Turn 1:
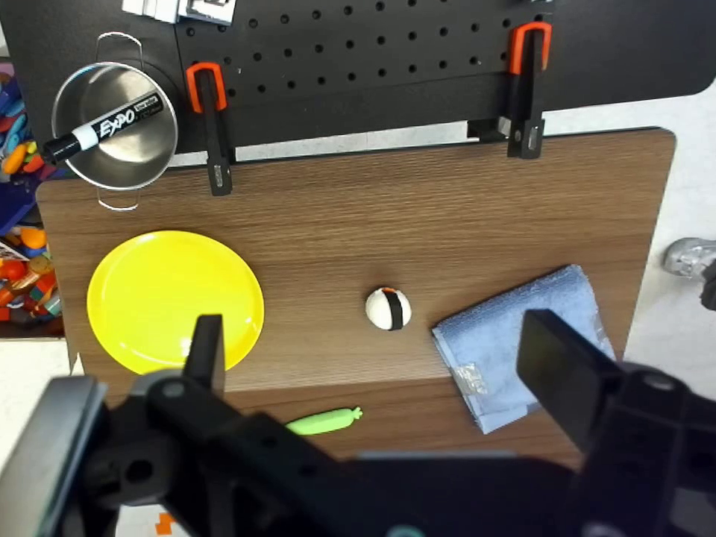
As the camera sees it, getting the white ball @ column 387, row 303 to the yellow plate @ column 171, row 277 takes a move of 23 centimeters left, 3 centimeters up and 1 centimeter forward.
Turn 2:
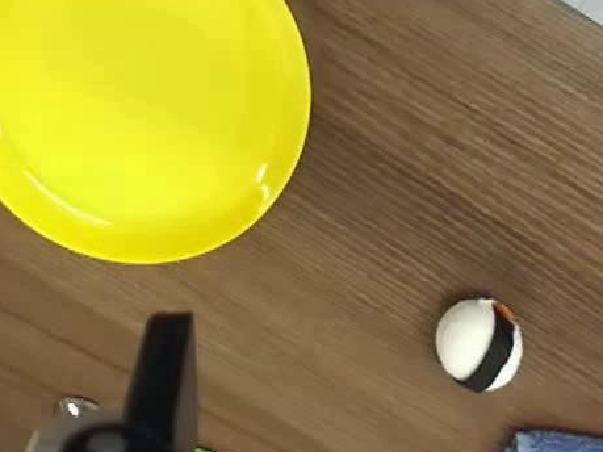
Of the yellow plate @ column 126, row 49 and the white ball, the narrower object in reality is the white ball.
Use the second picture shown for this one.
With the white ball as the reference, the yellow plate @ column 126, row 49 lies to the left in the picture.
